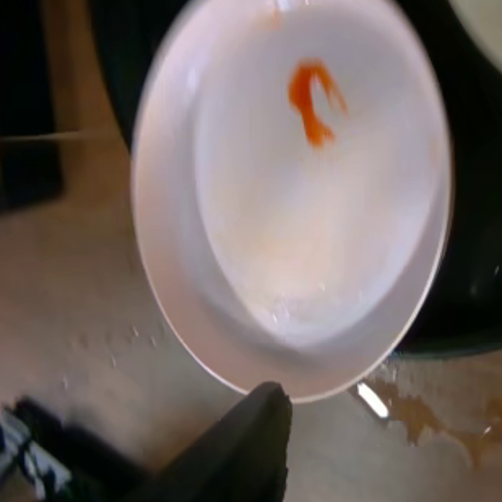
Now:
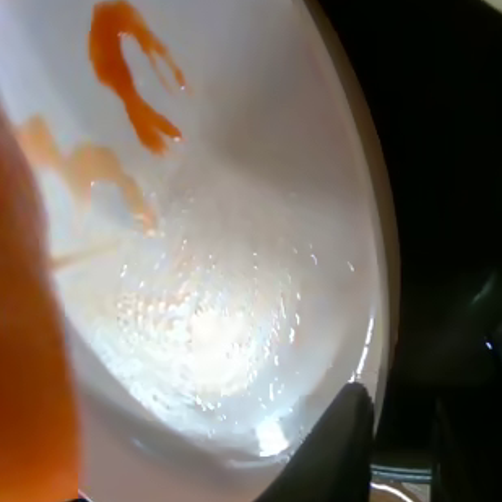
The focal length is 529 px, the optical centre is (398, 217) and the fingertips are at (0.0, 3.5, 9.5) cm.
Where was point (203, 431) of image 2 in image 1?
[293, 332]
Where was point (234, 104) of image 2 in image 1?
[370, 119]
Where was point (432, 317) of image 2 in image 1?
[465, 261]
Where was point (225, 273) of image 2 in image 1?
[338, 221]
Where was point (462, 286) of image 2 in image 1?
[483, 238]
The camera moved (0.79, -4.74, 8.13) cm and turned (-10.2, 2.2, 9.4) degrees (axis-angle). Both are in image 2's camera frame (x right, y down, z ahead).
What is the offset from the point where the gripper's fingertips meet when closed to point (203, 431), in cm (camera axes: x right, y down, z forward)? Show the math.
Match in image 1: (293, 332)
Lens distortion: small
Without the rotation = (293, 332) rotated by (10.2, -2.2, -9.4) degrees = (287, 254)
Disparity in y = 254 − 431 = -177 px
Pixels from centre = 254 − 217 = 37 px
Depth = (focal length × move down − pixels from centre × move ahead) / disparity = (529 × (-4.74) − 37 × 8.13) / (-177) = (-2507.46 − 300.81) / (-177) = -2808.27 / (-177) = 15.9 cm
Right of the camera = (x − centre x) × depth / focal length = (203 − 398) × 15.9 / 529 = -5.9 cm
Down from the camera = (y − centre y) × depth / focal length = (431 − 217) × 15.9 / 529 = 6.4 cm
Offset = (right, down, depth) − fingertips = (-5.9, 6.4, 15.9) − (0.0, 3.5, 9.5) = (-5.9, 2.9, 6.4) cm
Is that point where the fingertips would close? no
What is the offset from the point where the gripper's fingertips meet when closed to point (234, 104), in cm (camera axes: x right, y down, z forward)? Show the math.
Match in image 1: (370, 119)
Lens distortion: small
Without the rotation = (370, 119) rotated by (10.2, -2.2, -9.4) degrees = (323, 25)
Disparity in x = 323 − 234 = 89 px
Pixels from centre = 323 − 398 = -75 px
Depth = (focal length × move right − pixels from centre × move ahead) / disparity = (529 × 0.79 − (-75) × 8.13) / 89 = (417.91 − (-609.75)) / 89 = 1027.66 / 89 = 11.5 cm
Right of the camera = (x − centre x) × depth / focal length = (234 − 398) × 11.5 / 529 = -3.6 cm
Down from the camera = (y − centre y) × depth / focal length = (104 − 217) × 11.5 / 529 = -2.5 cm
Offset = (right, down, depth) − fingertips = (-3.6, -2.5, 11.5) − (0.0, 3.5, 9.5) = (-3.6, -6.0, 2.0) cm
Is that point where the fingertips would close? no
